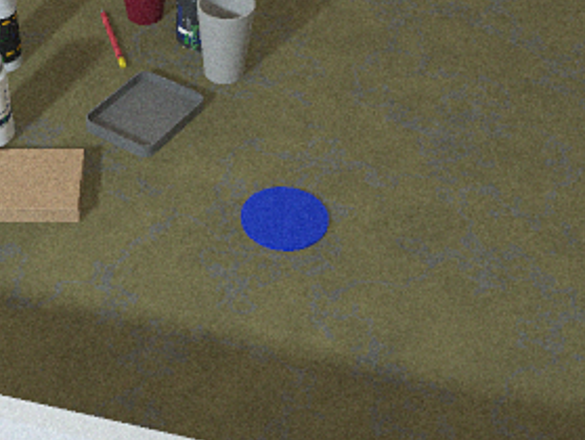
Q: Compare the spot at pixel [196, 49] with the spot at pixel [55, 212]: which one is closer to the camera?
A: Between the spot at pixel [196, 49] and the spot at pixel [55, 212], the one closer to the camera is the spot at pixel [55, 212].
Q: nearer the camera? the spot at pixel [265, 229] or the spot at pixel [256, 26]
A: Of the spot at pixel [265, 229] and the spot at pixel [256, 26], the one in front from the camera's view is the spot at pixel [265, 229].
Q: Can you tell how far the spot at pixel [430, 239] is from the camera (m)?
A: The distance from the camera to the spot at pixel [430, 239] is 1.22 metres.
